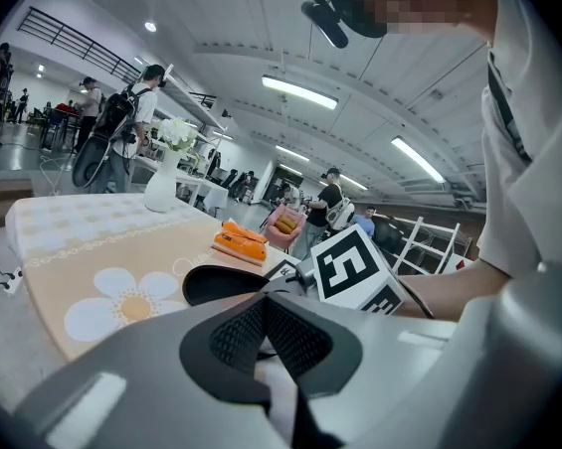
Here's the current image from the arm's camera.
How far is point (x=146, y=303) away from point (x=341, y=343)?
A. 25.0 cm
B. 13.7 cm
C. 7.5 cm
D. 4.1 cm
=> A
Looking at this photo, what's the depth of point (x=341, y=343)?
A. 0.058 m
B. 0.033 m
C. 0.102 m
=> A
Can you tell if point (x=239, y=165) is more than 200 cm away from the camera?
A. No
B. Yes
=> B
